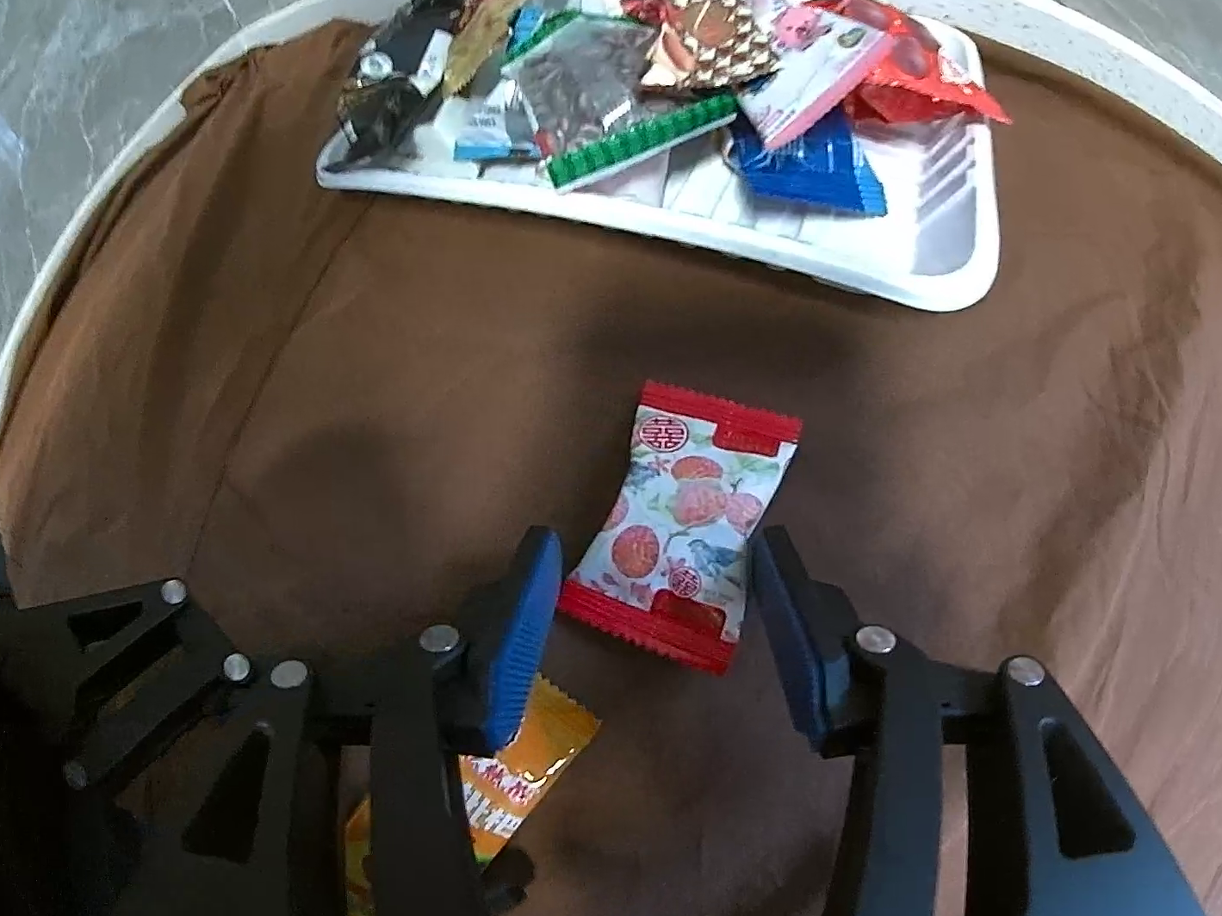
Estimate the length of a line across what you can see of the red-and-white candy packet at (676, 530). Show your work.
Real size ≈ 6.4 cm
Opposite edges: (639, 647), (718, 398)
Apparent size = √((718 - 639)² + (647 - 398)²) = 261 px
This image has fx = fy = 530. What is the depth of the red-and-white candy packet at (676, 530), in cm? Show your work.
Distance from the camera = focal length × real size / apparent size = 530 × 6.4 / 261 = 13.0 cm
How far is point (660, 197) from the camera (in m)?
0.186
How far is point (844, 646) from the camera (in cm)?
7.4
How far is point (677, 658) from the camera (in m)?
0.112
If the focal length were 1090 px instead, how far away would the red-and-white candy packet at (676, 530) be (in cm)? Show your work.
Distance from the camera = focal length × real size / apparent size = 1090 × 6.4 / 261 = 26.7 cm
